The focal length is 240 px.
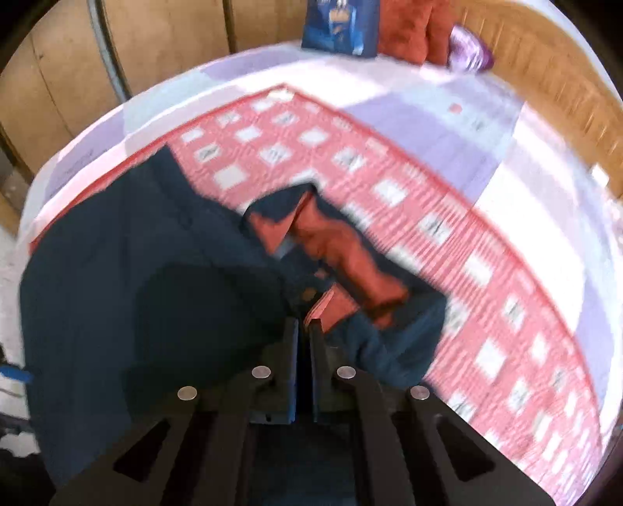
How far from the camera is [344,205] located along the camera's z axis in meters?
0.276

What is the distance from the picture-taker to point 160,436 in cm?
4.6

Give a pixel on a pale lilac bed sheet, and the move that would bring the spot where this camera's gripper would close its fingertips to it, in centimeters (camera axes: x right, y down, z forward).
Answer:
[447, 104], offset (39.0, -46.9, 31.3)

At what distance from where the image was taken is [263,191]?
0.287 metres

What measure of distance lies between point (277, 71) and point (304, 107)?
0.851 feet

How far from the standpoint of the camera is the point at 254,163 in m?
0.312

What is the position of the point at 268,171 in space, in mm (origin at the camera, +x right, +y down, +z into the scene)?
(-46, -128, 304)

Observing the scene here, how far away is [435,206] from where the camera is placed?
0.277 m

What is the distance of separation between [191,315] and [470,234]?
0.325 meters

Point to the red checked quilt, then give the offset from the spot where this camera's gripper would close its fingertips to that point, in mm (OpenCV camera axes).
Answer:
(428, 202), offset (168, -120, 151)

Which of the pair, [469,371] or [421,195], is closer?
[469,371]

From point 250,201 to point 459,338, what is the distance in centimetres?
28.5

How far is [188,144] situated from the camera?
1.112ft

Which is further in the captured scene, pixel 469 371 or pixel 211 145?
pixel 211 145

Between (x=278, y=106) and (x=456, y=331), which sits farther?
(x=278, y=106)

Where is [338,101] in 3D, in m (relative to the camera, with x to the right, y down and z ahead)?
(0.073, -0.338, 0.401)

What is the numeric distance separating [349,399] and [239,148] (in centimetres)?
36.5

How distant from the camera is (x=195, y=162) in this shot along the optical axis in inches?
12.54

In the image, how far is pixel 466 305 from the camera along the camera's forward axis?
214 mm
